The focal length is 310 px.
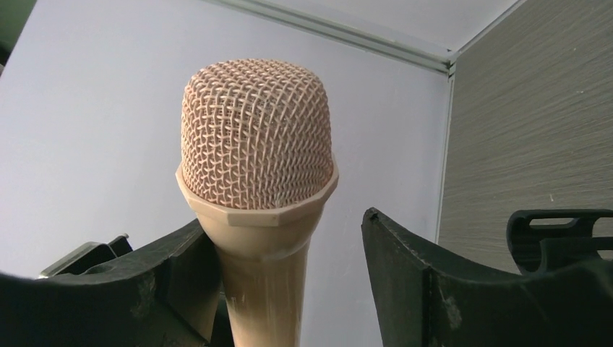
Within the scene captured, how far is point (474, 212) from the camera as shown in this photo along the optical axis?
55.6cm

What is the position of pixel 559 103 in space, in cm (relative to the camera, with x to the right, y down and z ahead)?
(36.4, -10.6, 43.8)

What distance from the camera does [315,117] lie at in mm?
83

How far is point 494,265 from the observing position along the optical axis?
0.48 meters

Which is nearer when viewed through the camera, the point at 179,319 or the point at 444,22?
the point at 179,319

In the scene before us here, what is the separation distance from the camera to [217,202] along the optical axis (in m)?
0.09

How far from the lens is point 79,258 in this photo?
21.9cm

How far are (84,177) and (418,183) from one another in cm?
72.2

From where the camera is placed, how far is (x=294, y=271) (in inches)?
4.28

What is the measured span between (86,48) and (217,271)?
29.56 inches

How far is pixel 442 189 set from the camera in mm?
674

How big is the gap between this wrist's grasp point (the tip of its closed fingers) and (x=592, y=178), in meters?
0.42

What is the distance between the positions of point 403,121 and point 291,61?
0.31 metres

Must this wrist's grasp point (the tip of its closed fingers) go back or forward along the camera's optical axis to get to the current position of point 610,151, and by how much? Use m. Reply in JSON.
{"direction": "forward", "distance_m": 0.210}

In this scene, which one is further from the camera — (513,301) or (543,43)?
(543,43)

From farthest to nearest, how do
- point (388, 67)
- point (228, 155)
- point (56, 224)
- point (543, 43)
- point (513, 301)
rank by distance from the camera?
1. point (388, 67)
2. point (56, 224)
3. point (543, 43)
4. point (228, 155)
5. point (513, 301)

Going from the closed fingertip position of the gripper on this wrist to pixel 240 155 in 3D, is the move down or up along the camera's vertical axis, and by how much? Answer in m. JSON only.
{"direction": "up", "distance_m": 0.024}

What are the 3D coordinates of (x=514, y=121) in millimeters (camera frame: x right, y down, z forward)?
(350, -92, 512)

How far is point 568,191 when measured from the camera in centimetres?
39.6

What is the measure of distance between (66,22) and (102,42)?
0.08m

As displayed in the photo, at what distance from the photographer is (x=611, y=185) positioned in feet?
1.15

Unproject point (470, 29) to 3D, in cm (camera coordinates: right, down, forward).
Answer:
(37.1, -32.9, 68.5)

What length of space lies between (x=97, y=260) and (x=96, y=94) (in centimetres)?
55.4

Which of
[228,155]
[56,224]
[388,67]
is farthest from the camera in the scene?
[388,67]

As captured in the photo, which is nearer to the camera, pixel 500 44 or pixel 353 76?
pixel 500 44

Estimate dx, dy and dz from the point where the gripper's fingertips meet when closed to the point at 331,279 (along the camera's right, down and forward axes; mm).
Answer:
(64, 200, 520)
